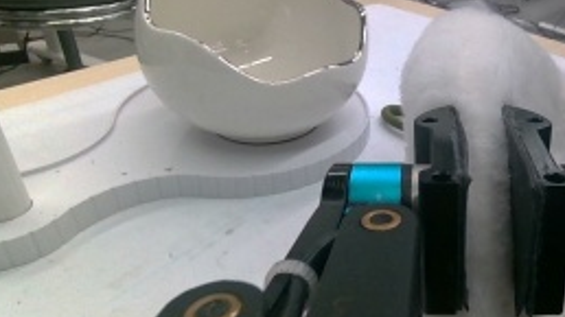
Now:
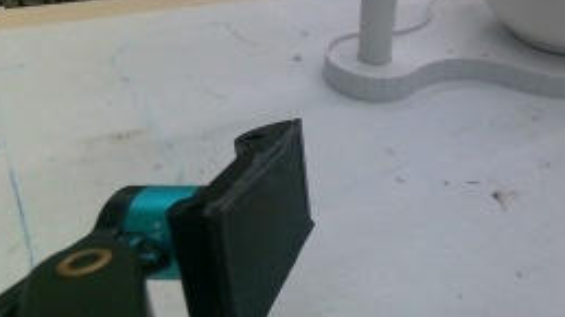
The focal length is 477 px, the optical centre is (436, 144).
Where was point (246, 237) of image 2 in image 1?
on the gripper
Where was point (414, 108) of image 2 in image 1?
[65, 262]
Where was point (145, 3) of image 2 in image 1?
out of view
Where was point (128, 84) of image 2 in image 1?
out of view
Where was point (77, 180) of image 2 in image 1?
out of view
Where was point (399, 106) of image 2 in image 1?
[43, 264]
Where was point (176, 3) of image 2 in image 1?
out of view
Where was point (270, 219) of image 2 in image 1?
on the gripper
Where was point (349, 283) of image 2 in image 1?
out of view
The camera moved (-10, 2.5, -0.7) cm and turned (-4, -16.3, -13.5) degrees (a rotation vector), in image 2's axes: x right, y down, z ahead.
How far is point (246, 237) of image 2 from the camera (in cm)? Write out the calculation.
Same point in image 1: it moves with the camera, so can't triangulate
Depth by eye ≈ 7.6 cm
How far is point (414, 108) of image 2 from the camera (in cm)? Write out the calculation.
Same point in image 1: (65, 262)
Lens distortion: small
With the camera's turn undone = (65, 262) rotated by (4, 16.3, 13.5) degrees = (238, 151)
Parallax in x = 238 − 414 = -176 px
Pixels from centre = 238 − 436 = -198 px
Depth = (focal length × move right − pixels from centre × move ahead) / parallax = (477 × (-10) − (-198) × (-0.7)) / (-176) = (-4770 − 138.6) / (-176) = -4908.6 / (-176) = 27.9 cm
